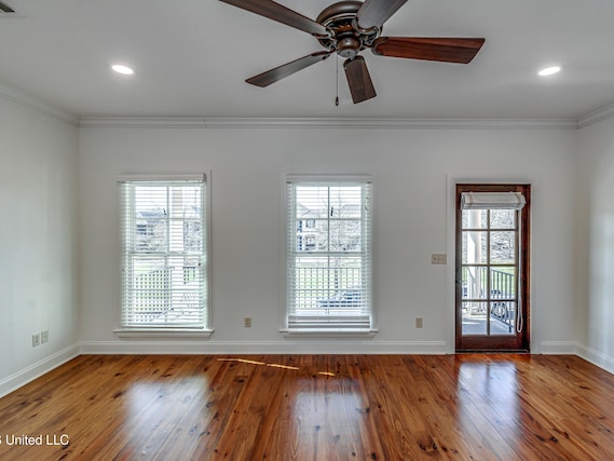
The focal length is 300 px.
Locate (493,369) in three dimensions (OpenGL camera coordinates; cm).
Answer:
(193, -143, -303)

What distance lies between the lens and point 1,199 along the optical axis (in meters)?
2.75

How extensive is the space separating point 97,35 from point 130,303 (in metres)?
2.71

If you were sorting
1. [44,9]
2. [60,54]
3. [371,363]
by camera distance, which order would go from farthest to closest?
1. [371,363]
2. [60,54]
3. [44,9]

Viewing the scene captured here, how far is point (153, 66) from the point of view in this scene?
2.35m

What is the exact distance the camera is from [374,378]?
291cm

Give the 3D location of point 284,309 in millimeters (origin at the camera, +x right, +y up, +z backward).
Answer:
(-253, -906, -3487)

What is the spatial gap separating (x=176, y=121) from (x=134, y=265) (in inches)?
67.5

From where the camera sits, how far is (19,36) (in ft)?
6.62

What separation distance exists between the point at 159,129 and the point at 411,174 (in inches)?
116

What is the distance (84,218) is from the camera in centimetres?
358

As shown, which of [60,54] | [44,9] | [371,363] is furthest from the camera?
[371,363]

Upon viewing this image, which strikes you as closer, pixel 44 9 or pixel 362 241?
pixel 44 9

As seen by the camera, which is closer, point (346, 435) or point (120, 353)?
point (346, 435)

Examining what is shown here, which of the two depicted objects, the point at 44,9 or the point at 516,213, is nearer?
the point at 44,9

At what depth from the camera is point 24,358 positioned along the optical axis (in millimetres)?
2947

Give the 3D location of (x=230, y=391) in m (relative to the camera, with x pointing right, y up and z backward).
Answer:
(-0.68, -1.44, -2.73)

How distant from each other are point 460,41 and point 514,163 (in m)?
2.48

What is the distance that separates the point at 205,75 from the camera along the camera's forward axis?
2.48 meters

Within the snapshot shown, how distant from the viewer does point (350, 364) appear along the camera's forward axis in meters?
3.22

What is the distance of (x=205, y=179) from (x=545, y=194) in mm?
3902

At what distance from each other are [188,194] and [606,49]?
384cm

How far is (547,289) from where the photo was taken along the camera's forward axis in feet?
11.1
